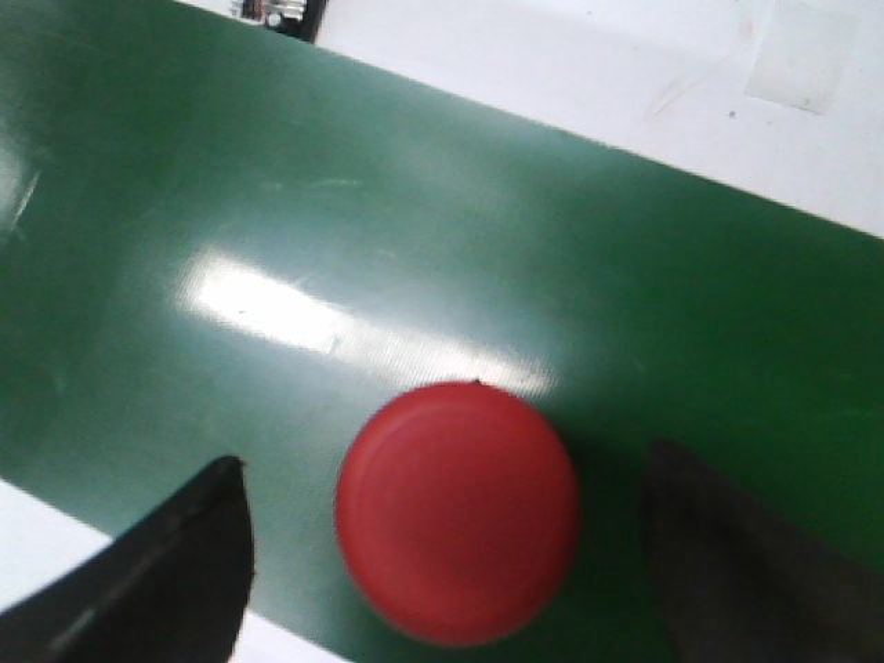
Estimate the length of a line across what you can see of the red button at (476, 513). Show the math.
True span ≈ 4.1 cm
Opposite edges: (336, 513), (578, 513)
Span in pixels = 578 − 336 = 242 px
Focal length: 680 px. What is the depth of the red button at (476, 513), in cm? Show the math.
Distance = focal length × true span / span in pixels = 680 × 4.1 / 242 = 11.5 cm
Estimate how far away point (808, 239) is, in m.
0.174
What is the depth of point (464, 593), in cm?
11.0
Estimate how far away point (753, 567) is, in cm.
7.8
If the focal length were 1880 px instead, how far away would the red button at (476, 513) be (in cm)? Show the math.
Distance = focal length × true span / span in pixels = 1880 × 4.1 / 242 = 31.9 cm
